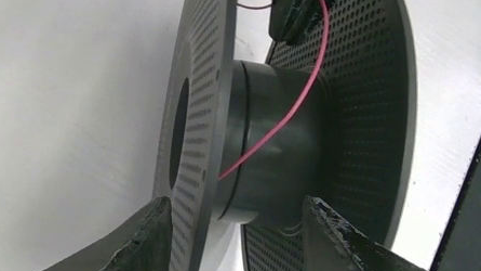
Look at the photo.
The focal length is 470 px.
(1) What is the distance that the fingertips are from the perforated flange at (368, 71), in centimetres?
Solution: Close to 7.4 centimetres.
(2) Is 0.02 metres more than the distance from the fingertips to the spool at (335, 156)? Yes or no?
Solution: No
